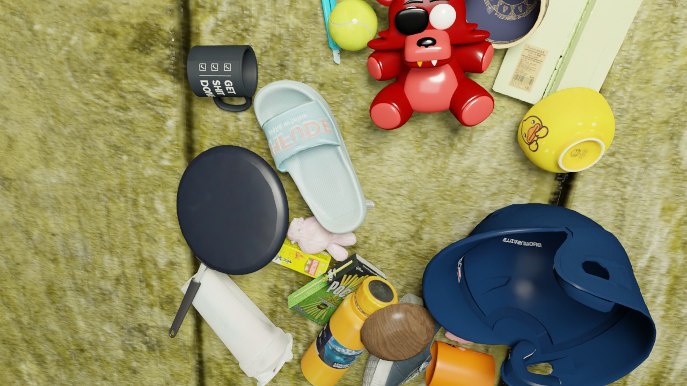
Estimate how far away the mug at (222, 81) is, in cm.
70.5
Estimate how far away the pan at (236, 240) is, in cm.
76.6
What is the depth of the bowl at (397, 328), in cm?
73.8
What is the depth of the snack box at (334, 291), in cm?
81.5
